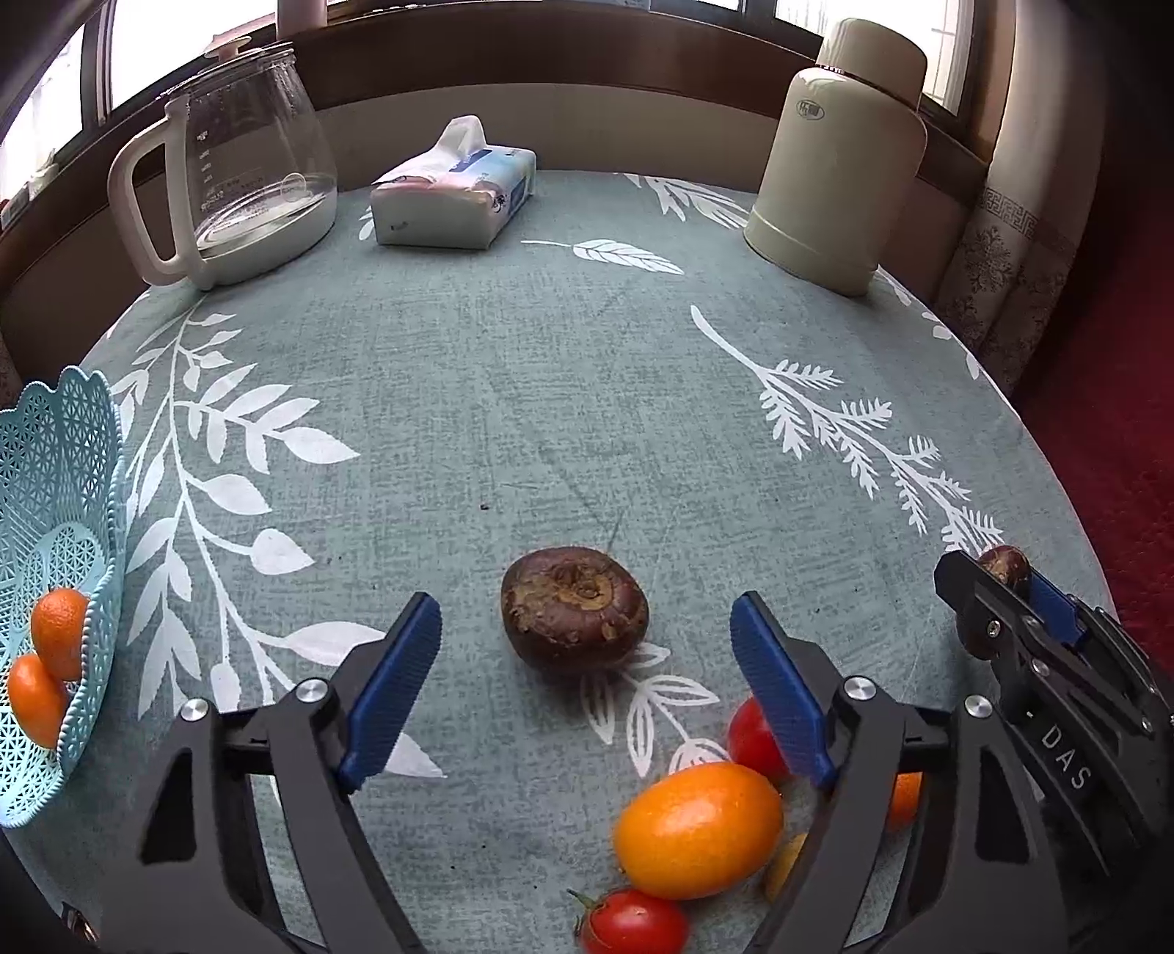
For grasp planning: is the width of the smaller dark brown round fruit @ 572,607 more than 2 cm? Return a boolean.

true

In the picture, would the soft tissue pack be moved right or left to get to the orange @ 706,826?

right

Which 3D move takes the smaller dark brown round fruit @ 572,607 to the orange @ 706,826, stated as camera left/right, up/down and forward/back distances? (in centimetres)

right: 3.1; down: 4.5; back: 3.9

